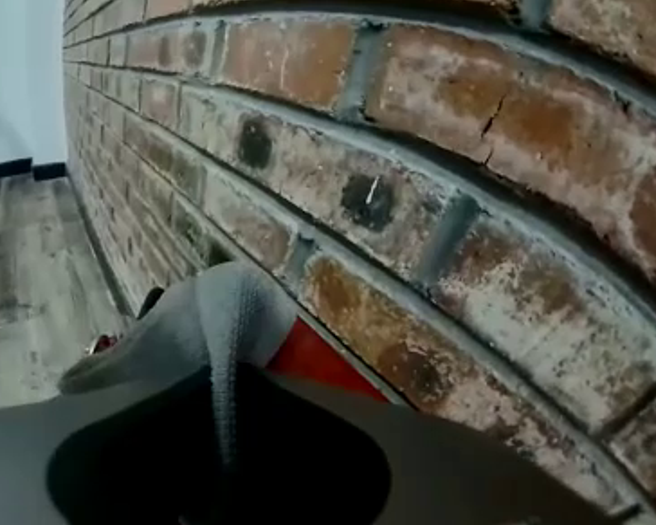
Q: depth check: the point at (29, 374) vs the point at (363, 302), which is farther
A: point at (29, 374)
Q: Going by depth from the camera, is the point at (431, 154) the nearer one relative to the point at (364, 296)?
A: yes
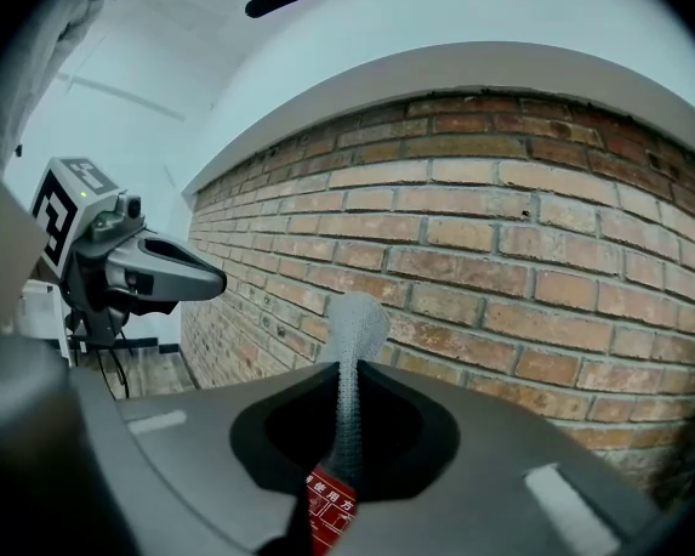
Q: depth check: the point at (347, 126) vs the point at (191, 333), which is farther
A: point at (191, 333)
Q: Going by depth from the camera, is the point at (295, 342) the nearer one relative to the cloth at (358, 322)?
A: no
